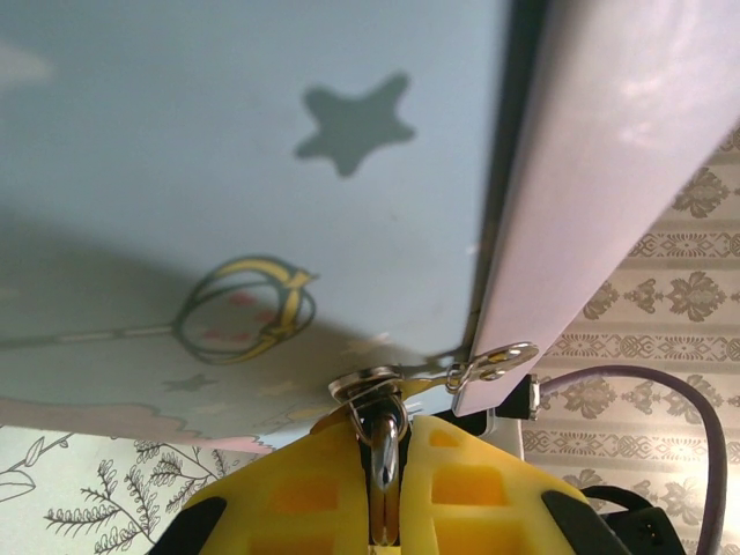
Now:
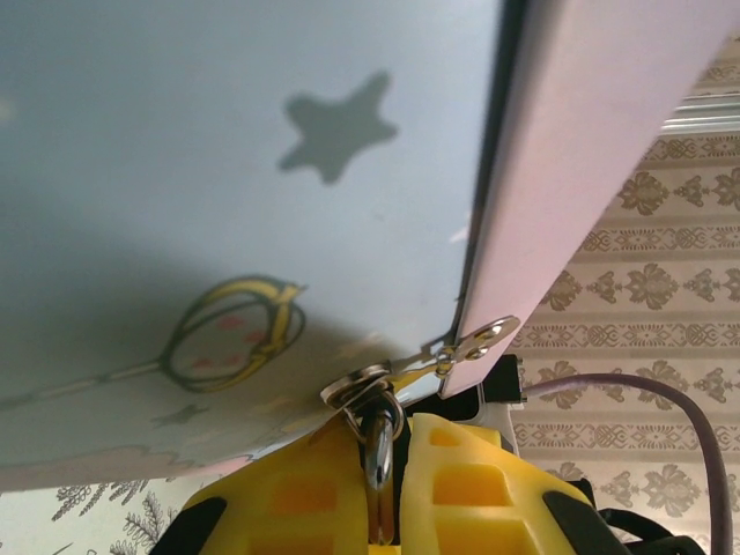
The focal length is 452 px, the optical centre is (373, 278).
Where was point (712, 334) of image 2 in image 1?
out of view
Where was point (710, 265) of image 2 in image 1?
out of view
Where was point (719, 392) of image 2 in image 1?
out of view
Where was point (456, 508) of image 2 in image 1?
on the gripper
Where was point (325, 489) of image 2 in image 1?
on the gripper
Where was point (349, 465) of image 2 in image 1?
on the gripper
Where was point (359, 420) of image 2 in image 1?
on the gripper
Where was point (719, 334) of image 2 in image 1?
out of view
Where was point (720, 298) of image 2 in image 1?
out of view
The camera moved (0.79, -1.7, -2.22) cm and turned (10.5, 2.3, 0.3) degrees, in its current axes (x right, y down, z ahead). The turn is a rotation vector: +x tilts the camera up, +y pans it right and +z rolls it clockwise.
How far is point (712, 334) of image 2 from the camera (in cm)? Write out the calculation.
Same point in image 1: out of view, so can't triangulate
Depth ≈ 63.0 cm
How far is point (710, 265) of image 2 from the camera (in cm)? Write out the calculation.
Same point in image 1: out of view, so can't triangulate
Depth ≈ 64.5 cm
